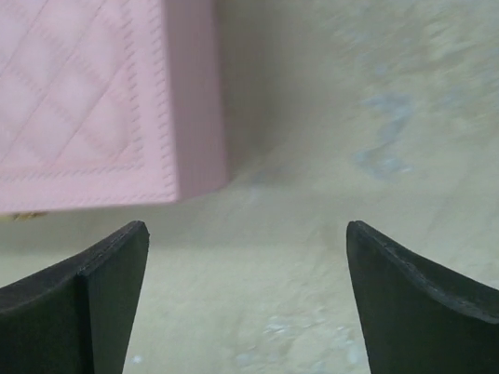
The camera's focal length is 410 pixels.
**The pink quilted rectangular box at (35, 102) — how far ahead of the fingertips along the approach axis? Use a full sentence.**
Only counting the approach direction, the pink quilted rectangular box is forward of the fingertip plane by 65 mm.

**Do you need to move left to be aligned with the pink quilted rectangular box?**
Yes.

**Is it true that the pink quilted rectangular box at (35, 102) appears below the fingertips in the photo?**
No.

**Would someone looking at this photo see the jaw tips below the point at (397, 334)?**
No.

